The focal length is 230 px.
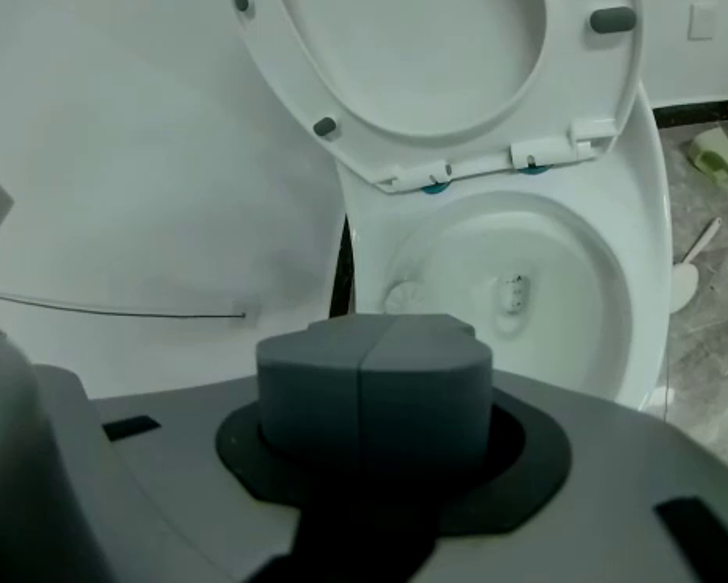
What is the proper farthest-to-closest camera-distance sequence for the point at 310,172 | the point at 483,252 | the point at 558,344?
1. the point at 310,172
2. the point at 483,252
3. the point at 558,344

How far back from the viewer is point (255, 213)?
724 mm

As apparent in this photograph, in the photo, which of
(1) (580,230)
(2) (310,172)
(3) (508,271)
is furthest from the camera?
(2) (310,172)

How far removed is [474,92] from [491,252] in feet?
0.863

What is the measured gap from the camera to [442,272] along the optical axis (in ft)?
1.321

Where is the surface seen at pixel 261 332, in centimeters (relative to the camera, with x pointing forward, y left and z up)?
(74.6, 32.4, -13.4)

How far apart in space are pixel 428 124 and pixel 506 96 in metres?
0.090

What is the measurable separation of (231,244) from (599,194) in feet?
2.729

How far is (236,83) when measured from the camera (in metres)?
0.540

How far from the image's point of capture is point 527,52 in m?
0.106

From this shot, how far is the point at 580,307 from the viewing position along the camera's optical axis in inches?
9.47

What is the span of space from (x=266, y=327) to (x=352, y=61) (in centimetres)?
74.0

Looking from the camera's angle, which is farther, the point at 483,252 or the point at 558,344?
the point at 483,252

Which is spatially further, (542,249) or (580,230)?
(542,249)

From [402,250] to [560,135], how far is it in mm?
261

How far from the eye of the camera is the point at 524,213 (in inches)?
10.68

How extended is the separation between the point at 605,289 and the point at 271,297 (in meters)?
0.819

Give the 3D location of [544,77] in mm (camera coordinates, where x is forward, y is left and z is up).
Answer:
(112, -150, 177)

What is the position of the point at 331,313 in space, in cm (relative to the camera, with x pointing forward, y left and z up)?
(93.4, 12.5, -8.6)

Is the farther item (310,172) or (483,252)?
(310,172)

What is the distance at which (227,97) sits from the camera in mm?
565

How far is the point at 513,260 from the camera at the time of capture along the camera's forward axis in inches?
14.45

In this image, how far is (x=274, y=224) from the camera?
771 millimetres
